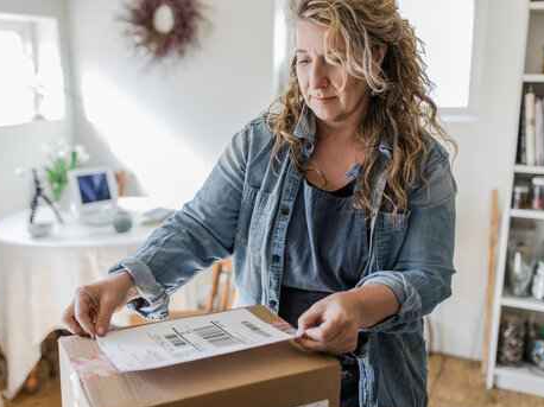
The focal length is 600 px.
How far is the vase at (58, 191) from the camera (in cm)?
289.1
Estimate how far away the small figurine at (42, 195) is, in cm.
260.8
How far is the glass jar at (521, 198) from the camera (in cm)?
269.9
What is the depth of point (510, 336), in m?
2.83
